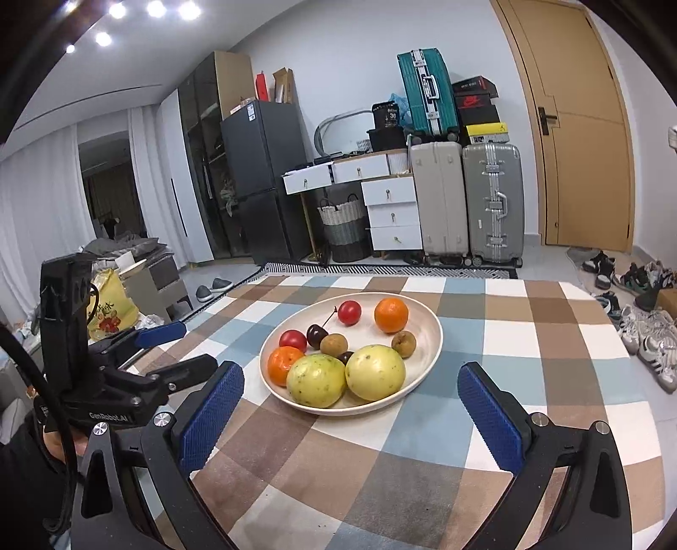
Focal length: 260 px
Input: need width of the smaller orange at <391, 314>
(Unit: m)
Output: Around 0.045 m across.
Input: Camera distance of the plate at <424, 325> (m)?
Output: Approximately 0.328 m.
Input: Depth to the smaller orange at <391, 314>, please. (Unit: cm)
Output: I'd say 32.4 cm.
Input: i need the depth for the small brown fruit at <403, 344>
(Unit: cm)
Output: Somewhere near 29.0 cm.
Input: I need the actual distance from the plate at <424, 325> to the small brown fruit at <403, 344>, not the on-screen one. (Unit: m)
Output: About 0.055 m, straight-line.
